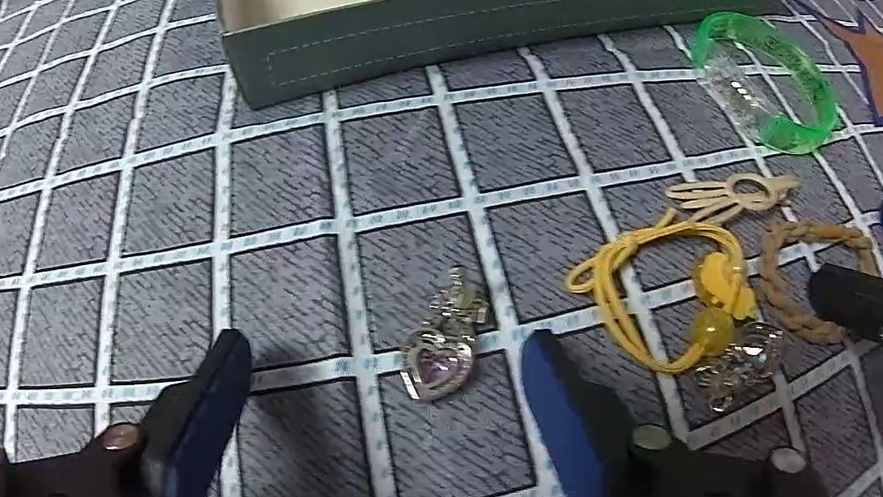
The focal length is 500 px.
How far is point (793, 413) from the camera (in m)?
0.101
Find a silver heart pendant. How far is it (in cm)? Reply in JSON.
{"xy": [441, 359], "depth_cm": 12.2}
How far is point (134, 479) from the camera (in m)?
0.065
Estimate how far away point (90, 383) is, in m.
0.123
